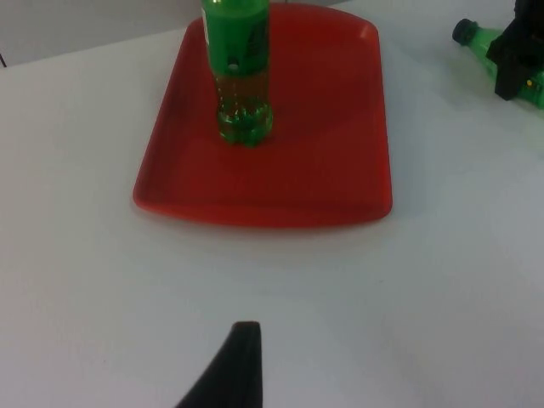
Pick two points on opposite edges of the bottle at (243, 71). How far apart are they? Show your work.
Real size ≈ 5.4 cm
Endpoints: (213, 73), (268, 71)
Apparent size = √((268 - 213)² + (73 - 71)²) = 55 px
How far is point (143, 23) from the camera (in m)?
0.70
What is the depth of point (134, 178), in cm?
54.5
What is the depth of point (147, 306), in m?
0.45
